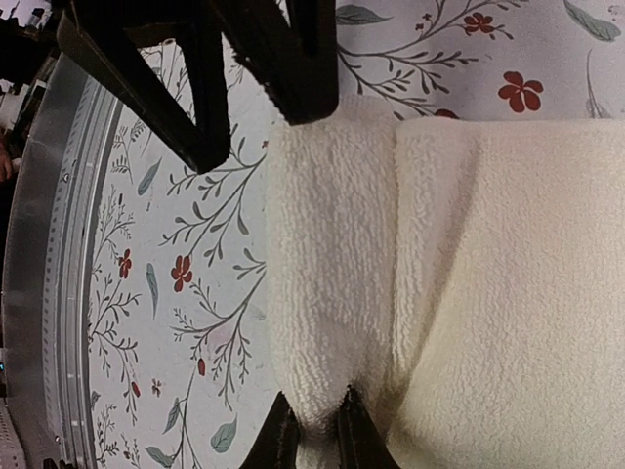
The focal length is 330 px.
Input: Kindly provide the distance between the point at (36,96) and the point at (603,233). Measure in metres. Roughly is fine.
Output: ~0.91 metres
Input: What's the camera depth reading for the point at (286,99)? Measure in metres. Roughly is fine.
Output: ~0.07 metres
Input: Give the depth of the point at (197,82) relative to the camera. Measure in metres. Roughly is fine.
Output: ~0.11 metres
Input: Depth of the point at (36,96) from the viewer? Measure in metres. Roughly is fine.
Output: ~0.53 metres
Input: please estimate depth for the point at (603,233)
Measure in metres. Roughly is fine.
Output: ~0.07 metres
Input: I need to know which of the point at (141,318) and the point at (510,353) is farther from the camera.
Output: the point at (141,318)
